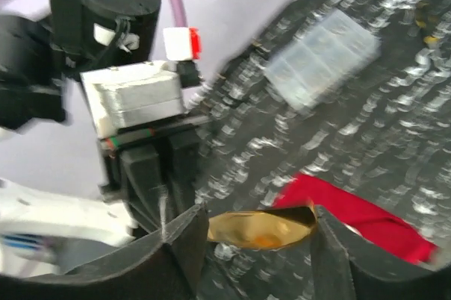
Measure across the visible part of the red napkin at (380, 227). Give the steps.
Real size ≈ 25.9 cm
Opposite edges: (285, 187), (433, 249)
Size in pixels = √((433 − 285)² + (249 − 187)²) = 160 px
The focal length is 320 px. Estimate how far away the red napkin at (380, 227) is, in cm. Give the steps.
Depth = focal length × real size ÷ size in pixels = 320 × 25.9 ÷ 160 = 51.8 cm
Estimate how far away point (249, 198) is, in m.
0.637
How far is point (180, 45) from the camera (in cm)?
18.9
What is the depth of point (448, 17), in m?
0.594
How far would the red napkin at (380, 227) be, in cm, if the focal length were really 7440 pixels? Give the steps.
Depth = focal length × real size ÷ size in pixels = 7440 × 25.9 ÷ 160 = 1204.3 cm
